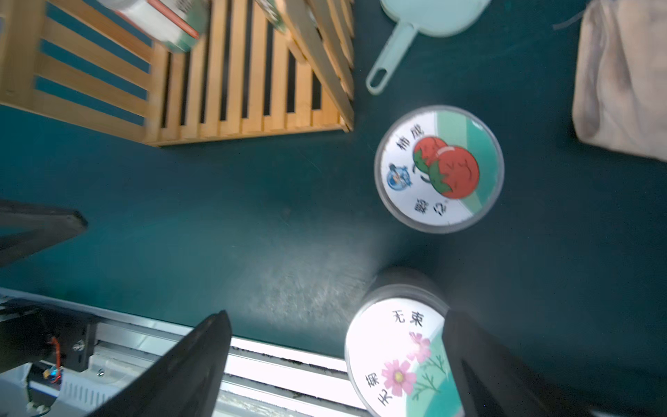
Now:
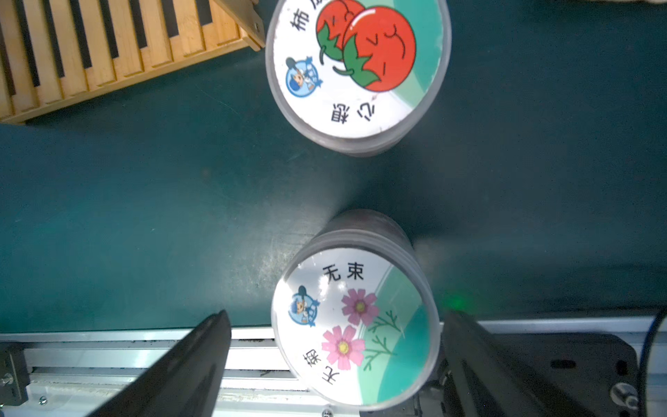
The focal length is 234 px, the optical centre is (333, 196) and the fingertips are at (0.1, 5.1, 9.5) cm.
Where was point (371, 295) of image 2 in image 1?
[426, 340]
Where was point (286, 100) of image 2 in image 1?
[385, 189]
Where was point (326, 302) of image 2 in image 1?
[390, 337]
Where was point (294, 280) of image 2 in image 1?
[367, 315]
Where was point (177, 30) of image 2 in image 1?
[294, 109]
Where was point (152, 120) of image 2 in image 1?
[255, 164]
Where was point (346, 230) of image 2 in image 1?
[411, 286]
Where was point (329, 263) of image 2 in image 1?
[398, 308]
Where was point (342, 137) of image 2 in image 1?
[420, 222]
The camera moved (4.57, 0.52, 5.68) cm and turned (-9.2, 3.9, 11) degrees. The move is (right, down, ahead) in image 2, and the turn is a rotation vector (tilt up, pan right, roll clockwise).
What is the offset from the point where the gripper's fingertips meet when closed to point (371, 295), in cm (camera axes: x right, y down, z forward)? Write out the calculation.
Match in image 1: (426, 340)
Lens distortion: small
Corrected for the turn = (426, 340) rotated by (9.2, -3.9, -11) degrees = (422, 273)
Disparity in x = 422 - 371 = 51 px
Pixels from centre = 422 - 333 = 89 px
Depth = (focal length · move right - pixels from centre · move ahead) / disparity = (234 · 4.57 - 89 · 5.68) / 51 = (1069.38 - 505.52) / 51 = 563.86 / 51 = 11.1 cm
Right of the camera ≈ 1.8 cm
Down from the camera ≈ 4.4 cm
From the fingertips = (right, down, depth) - fingertips = (1.8, 4.4, 11.1) - (0.1, 5.1, 9.5) = (1.7, -0.7, 1.6) cm
Is that point where the fingertips would close? no
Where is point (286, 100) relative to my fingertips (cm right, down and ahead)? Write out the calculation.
Match in image 1: (385, 189)
Lens distortion: small
Corrected for the turn = (385, 189) rotated by (9.2, -3.9, -11) degrees = (364, 143)
Disparity in x = 364 - 286 = 78 px
Pixels from centre = 364 - 333 = 31 px
Depth = (focal length · move right - pixels from centre · move ahead) / disparity = (234 · 4.57 - 31 · 5.68) / 78 = (1069.38 - 176.08) / 78 = 893.3 / 78 = 11.5 cm
Right of the camera ≈ -2.3 cm
Down from the camera ≈ -4.3 cm
From the fingertips = (right, down, depth) - fingertips = (-2.3, -4.3, 11.5) - (0.1, 5.1, 9.5) = (-2.4, -9.4, 2.0) cm
Is that point where the fingertips would close? no
